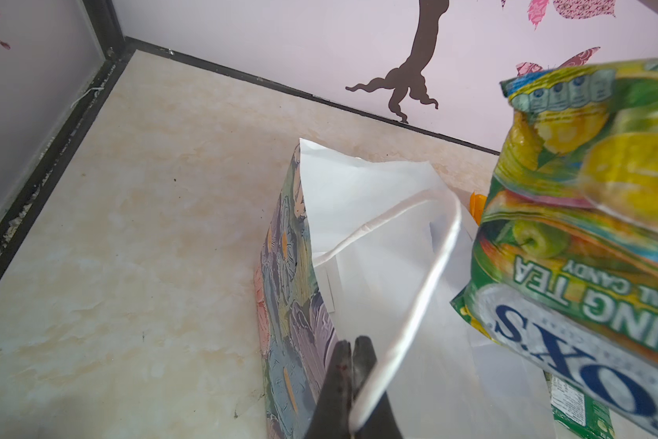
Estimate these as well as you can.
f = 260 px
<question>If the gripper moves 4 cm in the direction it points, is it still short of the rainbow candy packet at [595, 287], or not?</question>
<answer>no</answer>
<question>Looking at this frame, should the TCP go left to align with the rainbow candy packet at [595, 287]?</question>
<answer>no</answer>
